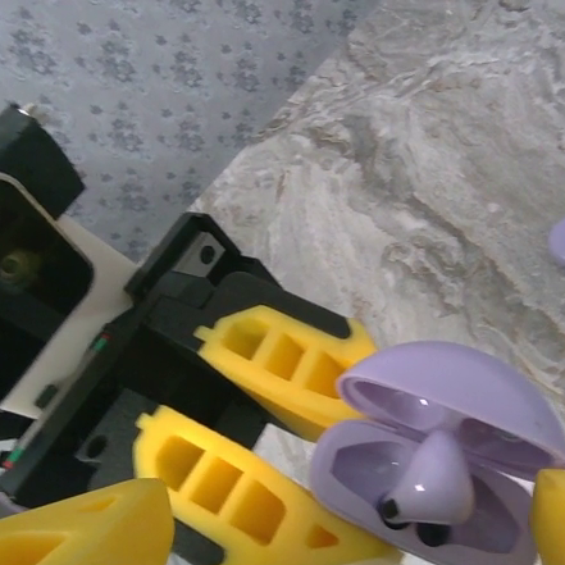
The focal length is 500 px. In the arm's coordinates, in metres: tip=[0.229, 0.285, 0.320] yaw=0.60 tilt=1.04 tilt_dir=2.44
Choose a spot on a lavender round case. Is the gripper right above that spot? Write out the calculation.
Lavender round case: pixel (415, 390)
Going straight down, the gripper lands at: (370, 504)
Error right in the picture ≈ 0.014 m
Error up in the picture ≈ 0.019 m
Picture right, in the arm's axes = (cos(yaw), sin(yaw)) = (cos(0.60), sin(0.60)) = (0.825, 0.565)
Picture up, in the arm's axes = (-sin(yaw), cos(yaw)) = (-0.565, 0.825)
Move = error right × picture right + error up × picture up = 0.014 × (0.825, 0.565) + 0.019 × (-0.565, 0.825) = (0.001, 0.024) m
New position = tip + move = (0.229, 0.285) + (0.001, 0.024) = (0.230, 0.309) m
Length of the move = √(0.001² + 0.024²) = 0.024 m
Lined up (within 0.02 m)? 0.024 ≥ 0.02, so no
